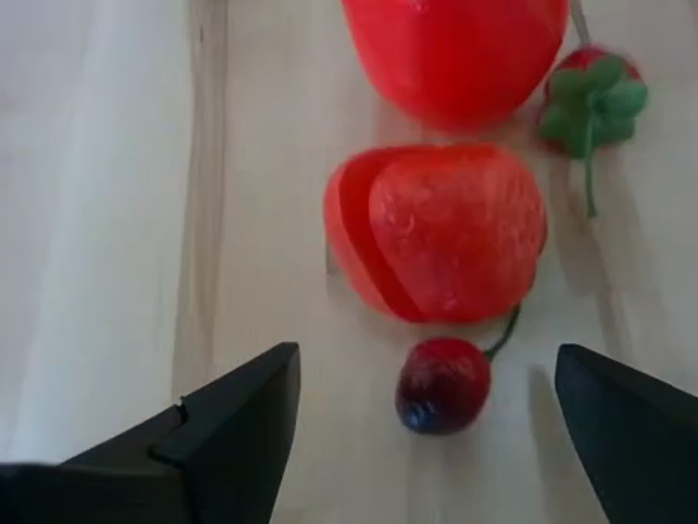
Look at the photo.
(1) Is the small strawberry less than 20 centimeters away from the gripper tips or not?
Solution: yes
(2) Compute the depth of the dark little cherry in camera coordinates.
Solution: Looks like 10.5 centimeters.
